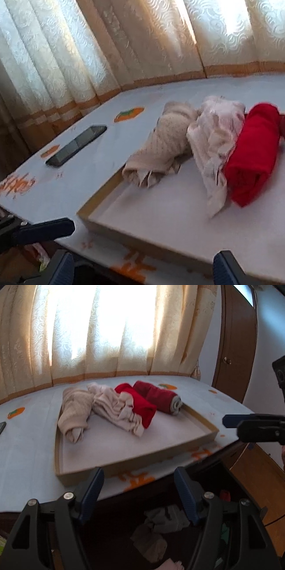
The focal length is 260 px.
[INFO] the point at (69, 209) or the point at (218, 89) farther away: The point at (218, 89).
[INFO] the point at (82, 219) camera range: 0.299 m.
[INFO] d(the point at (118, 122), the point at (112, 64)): 0.327 m.
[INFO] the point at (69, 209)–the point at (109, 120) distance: 0.339 m.
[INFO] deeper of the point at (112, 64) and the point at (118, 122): The point at (112, 64).
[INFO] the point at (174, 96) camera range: 0.656 m.
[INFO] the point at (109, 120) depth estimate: 0.674 m.
